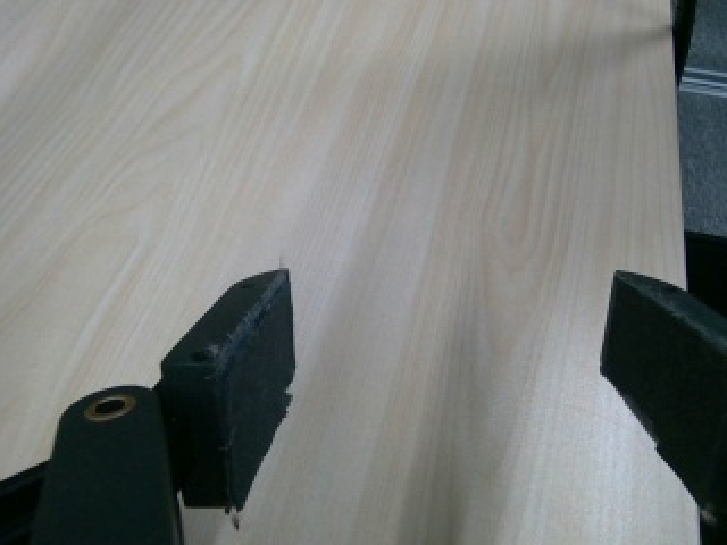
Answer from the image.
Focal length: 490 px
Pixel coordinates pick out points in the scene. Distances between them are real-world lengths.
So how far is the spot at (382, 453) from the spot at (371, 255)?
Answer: 80 millimeters.
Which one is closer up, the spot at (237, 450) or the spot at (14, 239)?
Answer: The spot at (237, 450).
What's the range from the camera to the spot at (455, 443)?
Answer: 167 millimeters.
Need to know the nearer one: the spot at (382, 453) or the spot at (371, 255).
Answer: The spot at (382, 453).
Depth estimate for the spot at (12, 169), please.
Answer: 253 millimeters.
